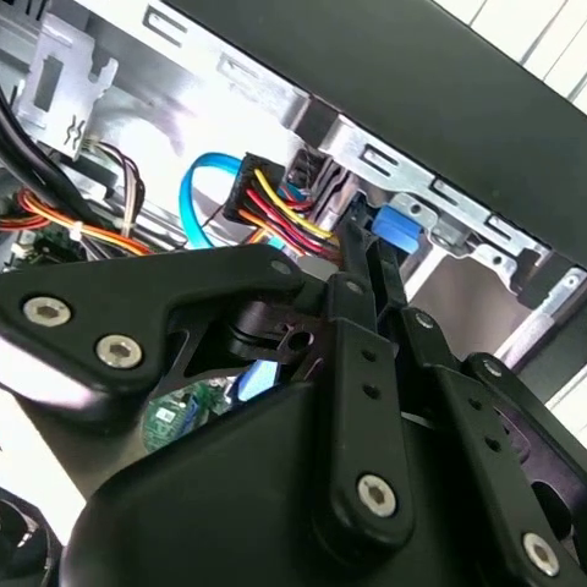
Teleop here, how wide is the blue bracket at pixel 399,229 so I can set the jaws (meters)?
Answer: 0.011 meters.
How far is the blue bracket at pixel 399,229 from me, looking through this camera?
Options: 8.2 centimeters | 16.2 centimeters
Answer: 16.2 centimeters
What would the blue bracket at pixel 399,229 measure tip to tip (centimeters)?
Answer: 1.6 centimeters.
